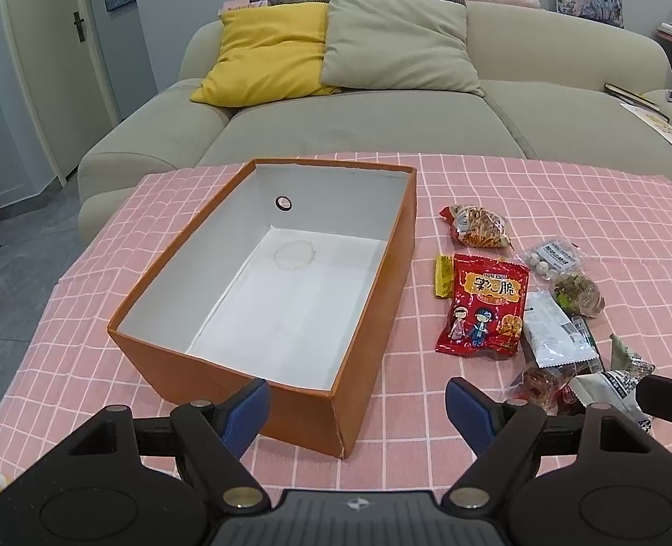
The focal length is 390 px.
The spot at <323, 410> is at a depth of 23.7 centimeters.
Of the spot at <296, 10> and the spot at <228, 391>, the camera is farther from the spot at <296, 10>.
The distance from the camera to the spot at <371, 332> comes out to 29.3 centimeters.
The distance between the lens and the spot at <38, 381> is 38.1 centimeters.
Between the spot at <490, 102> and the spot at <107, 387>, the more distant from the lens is the spot at <490, 102>.
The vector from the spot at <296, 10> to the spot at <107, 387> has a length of 113.0 centimeters.
